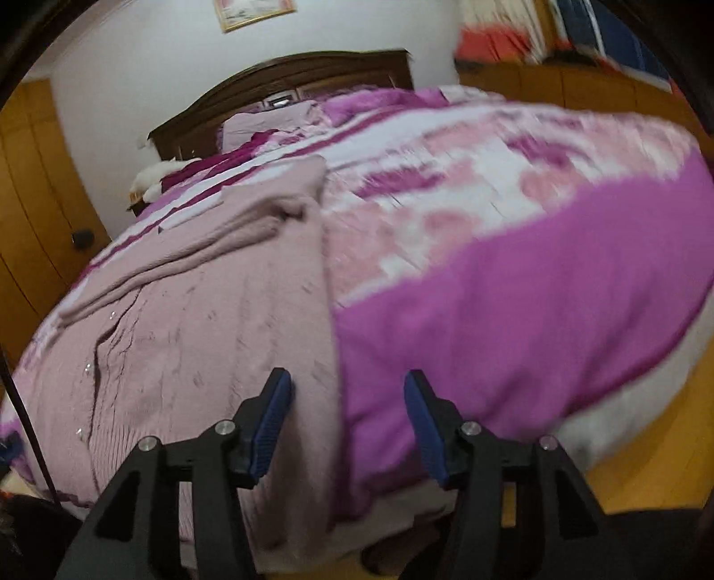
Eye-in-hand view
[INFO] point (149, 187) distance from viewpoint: 58 inches.
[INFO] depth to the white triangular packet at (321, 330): Not found.
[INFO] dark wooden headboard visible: Yes.
